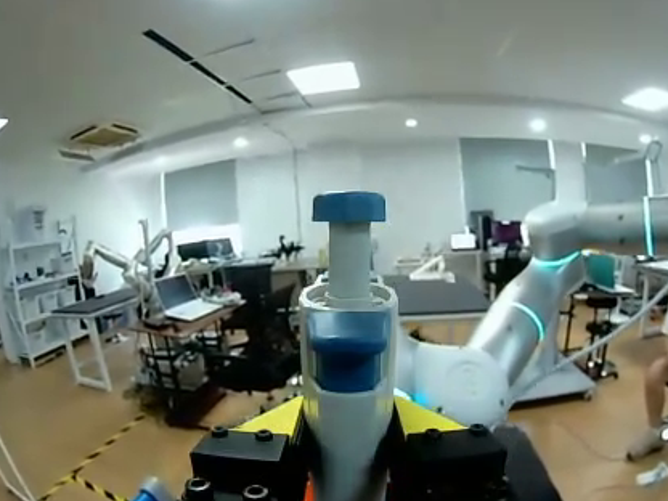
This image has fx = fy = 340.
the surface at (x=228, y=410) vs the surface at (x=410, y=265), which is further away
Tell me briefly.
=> the surface at (x=410, y=265)
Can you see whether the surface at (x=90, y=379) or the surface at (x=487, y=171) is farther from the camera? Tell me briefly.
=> Probably the surface at (x=487, y=171).
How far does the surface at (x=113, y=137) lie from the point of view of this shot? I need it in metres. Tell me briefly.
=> Depth: 3.35 metres.
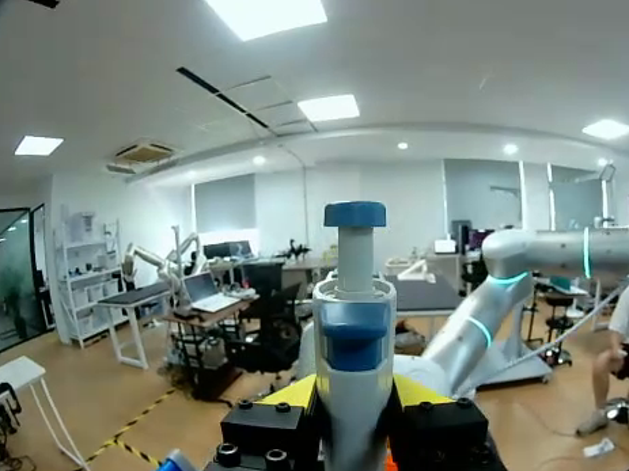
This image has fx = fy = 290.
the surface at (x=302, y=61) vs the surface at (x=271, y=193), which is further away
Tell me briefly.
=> the surface at (x=271, y=193)
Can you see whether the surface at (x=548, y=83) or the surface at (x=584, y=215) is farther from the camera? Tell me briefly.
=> Probably the surface at (x=584, y=215).
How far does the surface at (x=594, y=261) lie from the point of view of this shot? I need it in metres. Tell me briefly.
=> Depth: 0.34 metres.
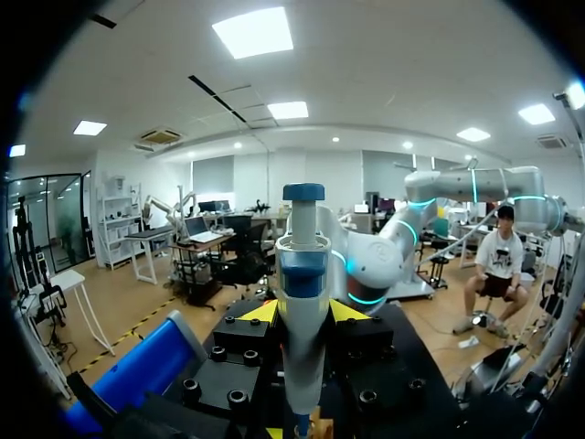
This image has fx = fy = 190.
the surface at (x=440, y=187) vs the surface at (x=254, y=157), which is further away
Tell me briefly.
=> the surface at (x=254, y=157)
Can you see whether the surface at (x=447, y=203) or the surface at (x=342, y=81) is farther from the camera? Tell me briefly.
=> Probably the surface at (x=447, y=203).
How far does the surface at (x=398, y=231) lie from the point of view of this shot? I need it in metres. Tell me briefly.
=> Depth: 0.44 metres.
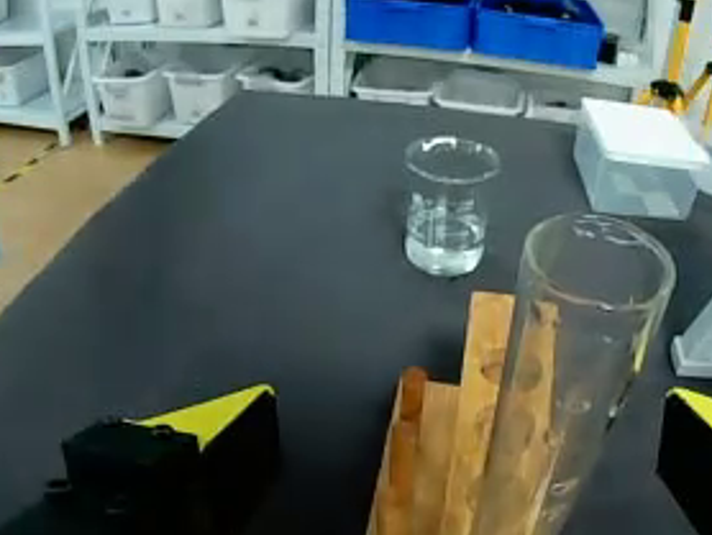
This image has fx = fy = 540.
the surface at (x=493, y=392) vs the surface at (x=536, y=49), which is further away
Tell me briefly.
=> the surface at (x=536, y=49)
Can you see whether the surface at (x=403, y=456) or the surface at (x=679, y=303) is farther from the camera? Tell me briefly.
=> Probably the surface at (x=679, y=303).
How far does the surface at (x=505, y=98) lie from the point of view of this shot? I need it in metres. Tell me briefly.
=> Depth: 1.88 metres.
